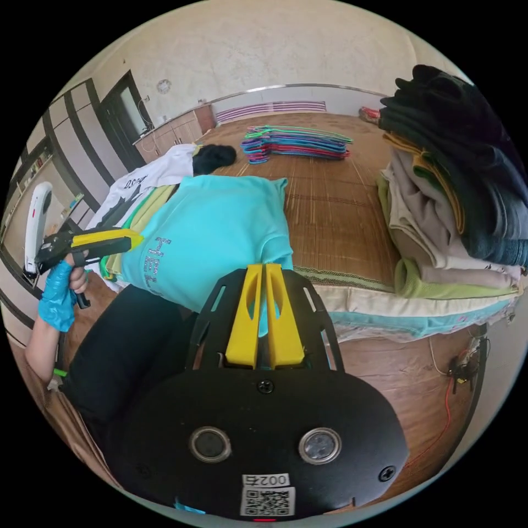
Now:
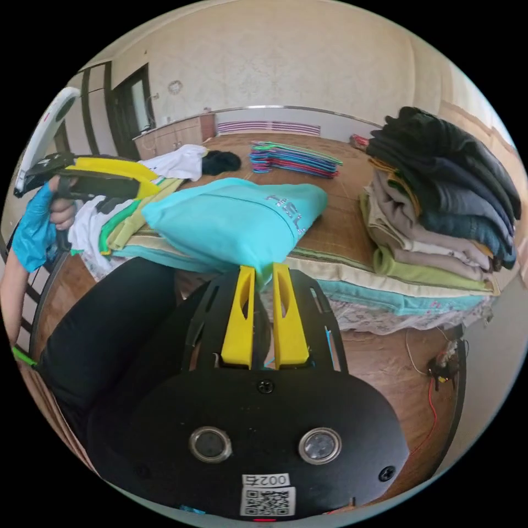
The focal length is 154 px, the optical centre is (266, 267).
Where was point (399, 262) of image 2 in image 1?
[427, 283]
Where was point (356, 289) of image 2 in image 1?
[369, 317]
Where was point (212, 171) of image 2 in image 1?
[204, 170]
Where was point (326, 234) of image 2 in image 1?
[334, 242]
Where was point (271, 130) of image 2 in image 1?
[273, 112]
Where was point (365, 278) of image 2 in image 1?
[382, 304]
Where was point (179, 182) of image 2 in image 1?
[171, 189]
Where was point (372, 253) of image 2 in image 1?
[394, 265]
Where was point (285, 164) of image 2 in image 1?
[285, 149]
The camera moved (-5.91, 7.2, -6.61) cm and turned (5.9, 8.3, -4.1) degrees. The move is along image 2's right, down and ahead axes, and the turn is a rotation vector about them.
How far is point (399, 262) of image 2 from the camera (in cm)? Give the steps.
In image 1: (427, 283)
Lens distortion: too large to triangulate
Depth ≈ 26.6 cm
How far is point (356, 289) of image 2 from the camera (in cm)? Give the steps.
In image 1: (369, 317)
Lens distortion: too large to triangulate
Depth ≈ 29.6 cm
